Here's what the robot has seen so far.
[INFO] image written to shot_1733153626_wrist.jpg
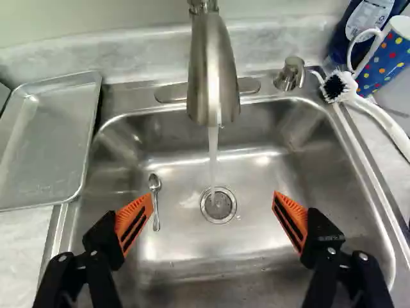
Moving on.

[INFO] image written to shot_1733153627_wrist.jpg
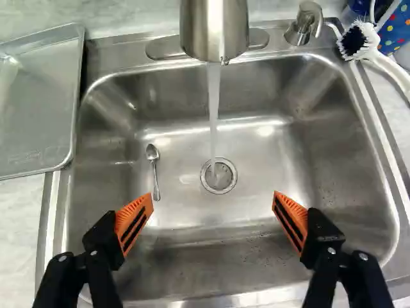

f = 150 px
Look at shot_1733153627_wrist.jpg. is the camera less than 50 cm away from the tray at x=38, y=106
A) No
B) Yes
B) Yes
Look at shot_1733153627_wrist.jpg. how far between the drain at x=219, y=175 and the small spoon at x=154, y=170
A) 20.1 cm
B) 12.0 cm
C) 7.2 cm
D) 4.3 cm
A) 20.1 cm
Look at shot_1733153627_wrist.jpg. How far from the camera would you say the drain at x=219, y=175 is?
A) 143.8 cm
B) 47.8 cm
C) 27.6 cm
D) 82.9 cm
B) 47.8 cm
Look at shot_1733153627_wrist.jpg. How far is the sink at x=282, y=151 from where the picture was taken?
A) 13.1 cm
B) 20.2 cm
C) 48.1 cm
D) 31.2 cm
C) 48.1 cm
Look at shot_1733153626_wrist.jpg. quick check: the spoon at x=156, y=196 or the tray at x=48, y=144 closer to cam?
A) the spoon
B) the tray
B) the tray
